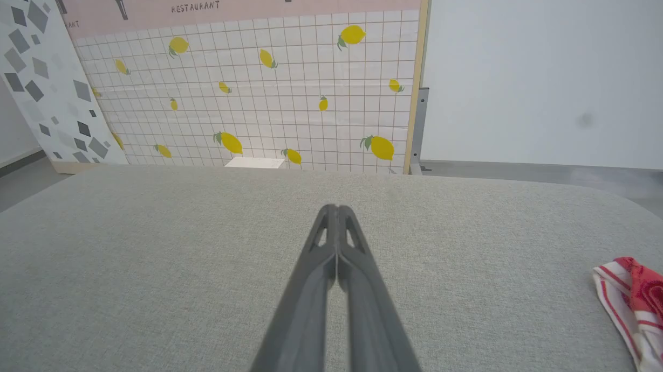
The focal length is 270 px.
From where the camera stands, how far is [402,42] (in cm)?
77.9

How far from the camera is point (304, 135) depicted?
0.988 meters

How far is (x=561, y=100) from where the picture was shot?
0.932m

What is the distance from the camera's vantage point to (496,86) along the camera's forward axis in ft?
3.111

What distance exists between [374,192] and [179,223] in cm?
27.8

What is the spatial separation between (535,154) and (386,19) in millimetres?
786

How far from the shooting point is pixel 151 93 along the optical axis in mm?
1017

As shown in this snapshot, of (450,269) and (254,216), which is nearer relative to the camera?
(450,269)

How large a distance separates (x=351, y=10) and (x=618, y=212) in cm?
75.2

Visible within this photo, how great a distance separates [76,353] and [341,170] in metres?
0.880

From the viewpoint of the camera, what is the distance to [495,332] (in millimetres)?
216

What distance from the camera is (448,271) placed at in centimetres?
27.0

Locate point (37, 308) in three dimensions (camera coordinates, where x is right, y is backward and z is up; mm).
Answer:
(-304, -255, -127)

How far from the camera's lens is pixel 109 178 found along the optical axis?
1.678 feet

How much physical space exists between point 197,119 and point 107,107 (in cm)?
42.9

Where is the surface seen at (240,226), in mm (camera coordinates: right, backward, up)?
(-116, -342, -53)

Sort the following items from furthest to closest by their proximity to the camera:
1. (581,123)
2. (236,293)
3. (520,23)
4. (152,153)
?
1. (152,153)
2. (581,123)
3. (520,23)
4. (236,293)

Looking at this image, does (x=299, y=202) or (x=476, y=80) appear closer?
(x=299, y=202)

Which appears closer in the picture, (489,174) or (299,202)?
(299,202)

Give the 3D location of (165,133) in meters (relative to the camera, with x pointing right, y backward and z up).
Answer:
(-0.694, -1.106, 0.220)

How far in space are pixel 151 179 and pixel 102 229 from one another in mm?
151

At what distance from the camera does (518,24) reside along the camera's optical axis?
844 millimetres

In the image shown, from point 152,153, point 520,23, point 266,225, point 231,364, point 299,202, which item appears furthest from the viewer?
point 152,153
